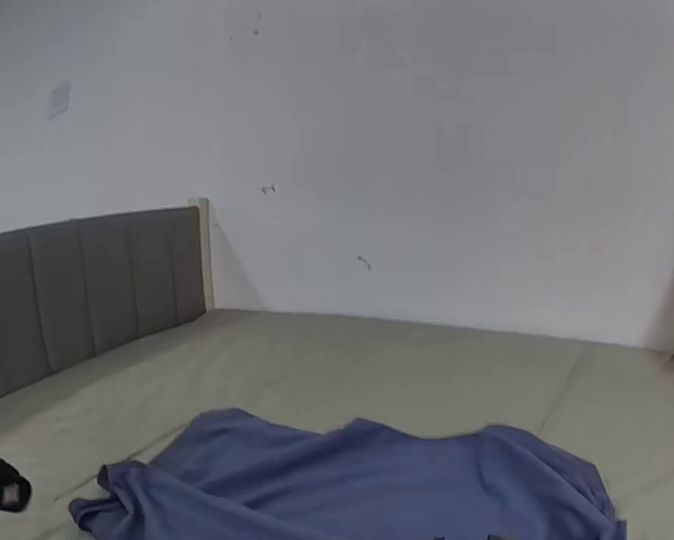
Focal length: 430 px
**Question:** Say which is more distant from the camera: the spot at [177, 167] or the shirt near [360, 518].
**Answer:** The spot at [177, 167]

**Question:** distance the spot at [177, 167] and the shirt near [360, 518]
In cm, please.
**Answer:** 144.5 cm

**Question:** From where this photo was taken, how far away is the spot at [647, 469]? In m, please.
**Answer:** 0.413 m

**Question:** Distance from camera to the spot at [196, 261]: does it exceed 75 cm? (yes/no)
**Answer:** Yes

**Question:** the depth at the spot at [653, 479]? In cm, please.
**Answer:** 38.9 cm

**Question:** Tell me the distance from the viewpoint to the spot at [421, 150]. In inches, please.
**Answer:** 45.2 in

